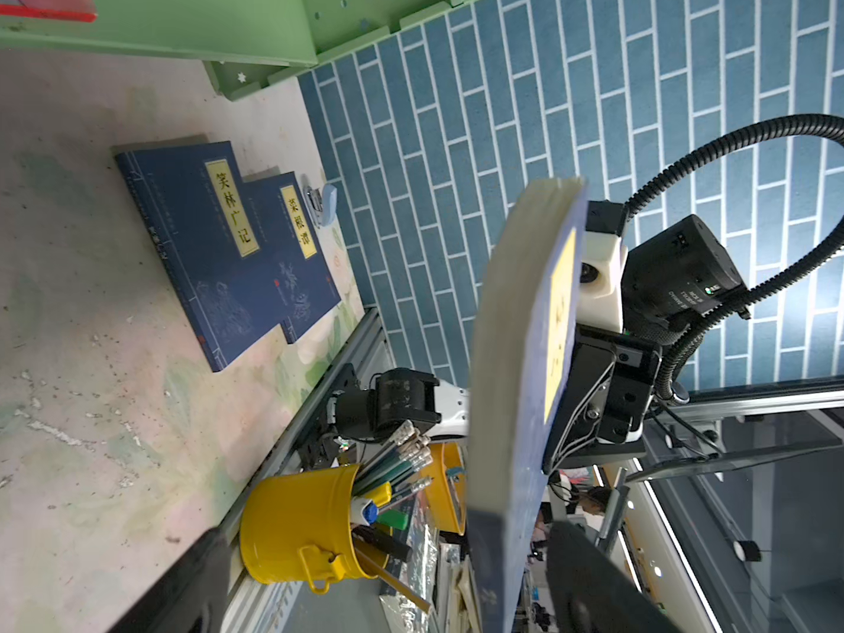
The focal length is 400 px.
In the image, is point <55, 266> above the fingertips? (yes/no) Yes
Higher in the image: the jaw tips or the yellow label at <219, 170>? The yellow label at <219, 170>
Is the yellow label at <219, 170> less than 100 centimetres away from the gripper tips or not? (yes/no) Yes
